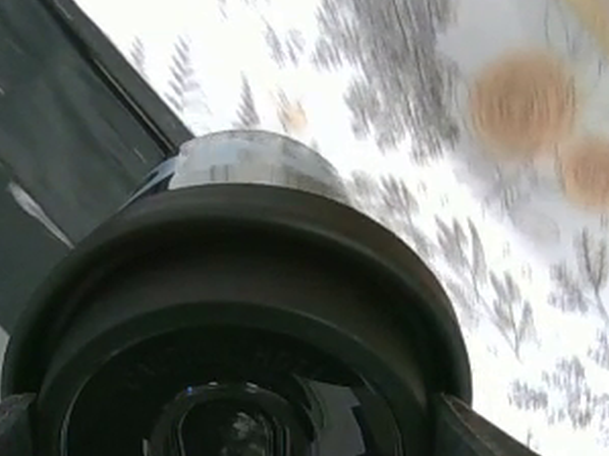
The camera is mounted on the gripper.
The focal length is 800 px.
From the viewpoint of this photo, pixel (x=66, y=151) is 14 in away.
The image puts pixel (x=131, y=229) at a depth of 5 in.
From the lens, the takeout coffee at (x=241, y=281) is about 5 in away.
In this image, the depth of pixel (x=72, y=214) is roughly 14 in.
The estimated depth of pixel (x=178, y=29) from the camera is 14 in.
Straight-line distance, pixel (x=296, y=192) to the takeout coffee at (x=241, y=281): 1 in.
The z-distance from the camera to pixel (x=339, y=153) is 14 in.
